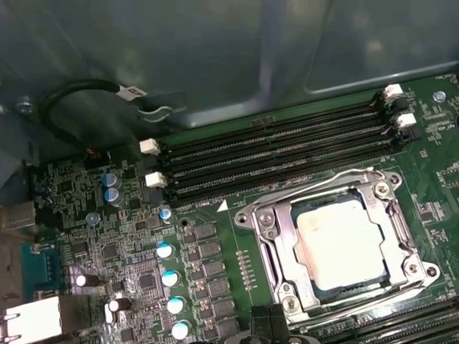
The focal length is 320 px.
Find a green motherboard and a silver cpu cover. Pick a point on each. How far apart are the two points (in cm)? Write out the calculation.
Green motherboard: pixel (452, 195), depth ≈ 18.9 cm
Silver cpu cover: pixel (340, 254), depth ≈ 17.0 cm
Difference in the image plane ≈ 8.0 cm
Depth difference = 18.9 - 17.0 = 1.9 cm
Total distance = √(difference in the image plane² + depth difference²) = √(8.0² + 1.9²) = 8.2 cm
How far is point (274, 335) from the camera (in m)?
0.12
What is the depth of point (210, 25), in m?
0.13
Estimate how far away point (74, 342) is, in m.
0.16
